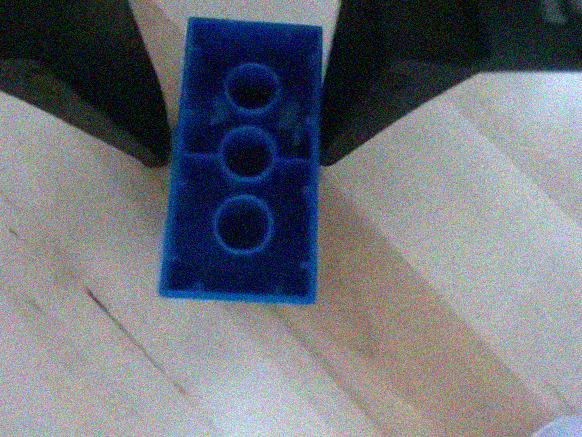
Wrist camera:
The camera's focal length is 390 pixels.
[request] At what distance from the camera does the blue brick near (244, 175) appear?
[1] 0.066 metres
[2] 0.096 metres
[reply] 2
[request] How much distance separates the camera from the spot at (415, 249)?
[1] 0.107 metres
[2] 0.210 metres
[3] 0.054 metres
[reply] 1
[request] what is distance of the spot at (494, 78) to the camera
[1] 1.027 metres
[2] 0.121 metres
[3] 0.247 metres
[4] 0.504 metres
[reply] 2
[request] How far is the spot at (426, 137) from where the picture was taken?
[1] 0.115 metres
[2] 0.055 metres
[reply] 1
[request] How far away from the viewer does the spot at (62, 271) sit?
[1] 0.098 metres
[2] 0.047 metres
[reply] 1
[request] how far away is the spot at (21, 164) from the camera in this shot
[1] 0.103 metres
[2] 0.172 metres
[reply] 1
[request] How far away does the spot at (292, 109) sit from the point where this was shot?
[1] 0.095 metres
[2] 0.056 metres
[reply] 1
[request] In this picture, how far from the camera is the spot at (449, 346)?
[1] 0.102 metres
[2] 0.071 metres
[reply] 1
